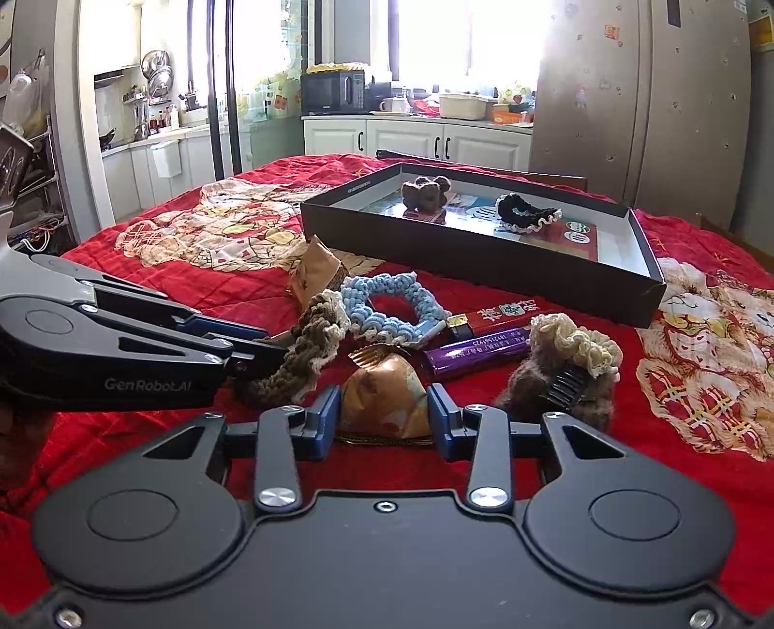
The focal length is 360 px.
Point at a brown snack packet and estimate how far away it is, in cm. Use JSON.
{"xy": [382, 398], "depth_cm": 13.0}
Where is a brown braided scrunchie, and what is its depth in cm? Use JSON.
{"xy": [323, 324], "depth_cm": 15.6}
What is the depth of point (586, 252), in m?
0.314
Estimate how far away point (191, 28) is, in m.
2.387
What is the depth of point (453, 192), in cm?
45.4
